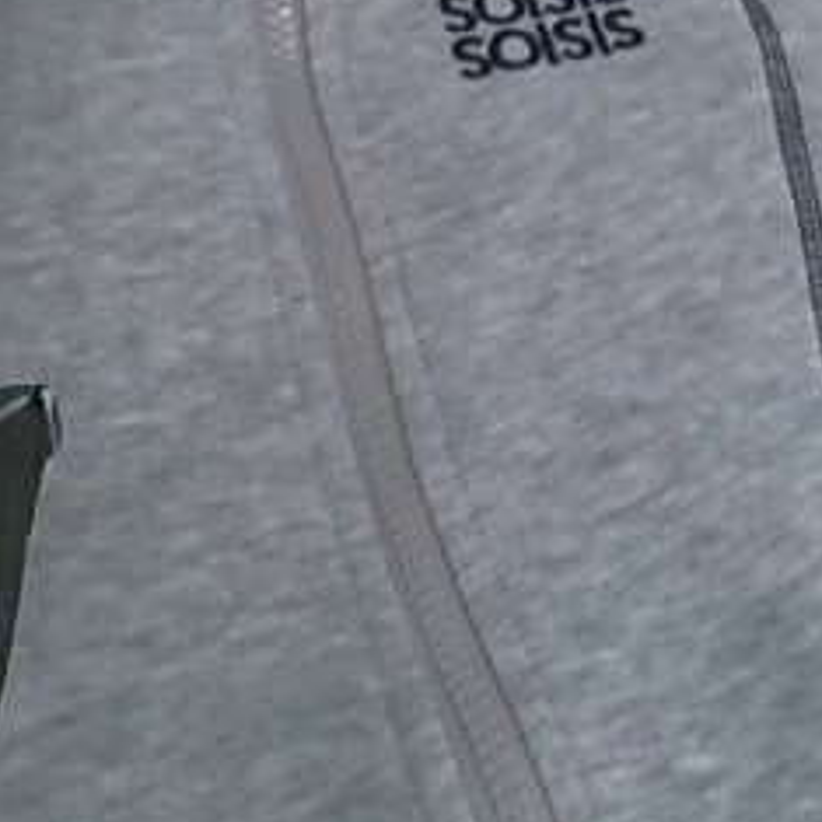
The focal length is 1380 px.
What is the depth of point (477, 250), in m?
0.26
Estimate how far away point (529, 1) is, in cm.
29.0
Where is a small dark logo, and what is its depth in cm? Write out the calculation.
Pixel: (547, 22)
Endpoints: (451, 38), (633, 1)
Size in pixels = √((633 − 451)² + (38 − 1)²) = 186 px
Actual size ≈ 4.0 cm
Depth = focal length × actual size / size in pixels = 1380 × 4.0 / 186 = 29.7 cm
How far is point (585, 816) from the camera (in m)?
0.20
